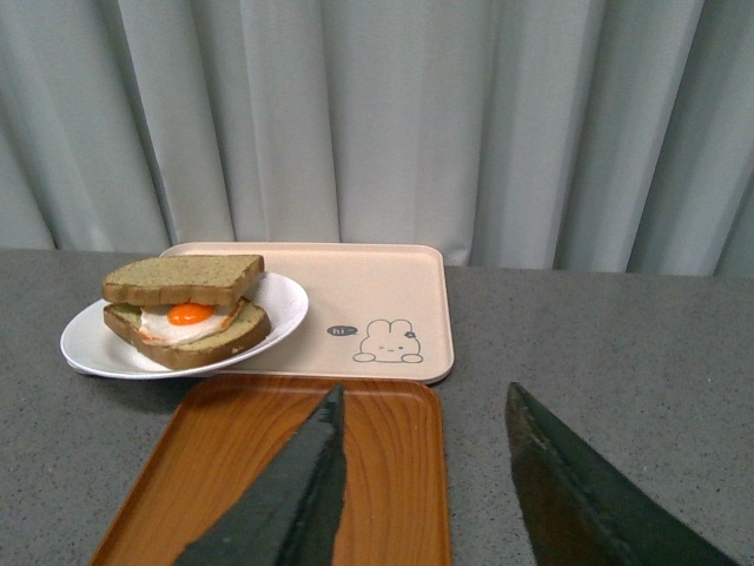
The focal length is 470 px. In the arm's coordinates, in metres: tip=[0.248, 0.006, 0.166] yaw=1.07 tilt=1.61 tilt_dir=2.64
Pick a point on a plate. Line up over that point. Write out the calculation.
Plate: pixel (92, 350)
Going straight down, the gripper lands: below the image
Offset right in the image ≈ -0.290 m
Offset up in the image ≈ 0.288 m
Image right, in the arm's axes = (cos(yaw), sin(yaw)) = (cos(1.07), sin(1.07)) = (0.480, 0.877)
Image up, in the arm's axes = (-sin(yaw), cos(yaw)) = (-0.877, 0.480)
Move = offset right · image right + offset up · image up = -0.290 · (0.480, 0.877) + 0.288 · (-0.877, 0.480) = (-0.392, -0.116) m
New position = tip + move = (0.248, 0.006) + (-0.392, -0.116) = (-0.144, -0.110) m
Length of the move = √((-0.392)² + (-0.116)²) = 0.409 m
Lined up before the move (within 0.02 m)? 0.409 ≥ 0.02, so no
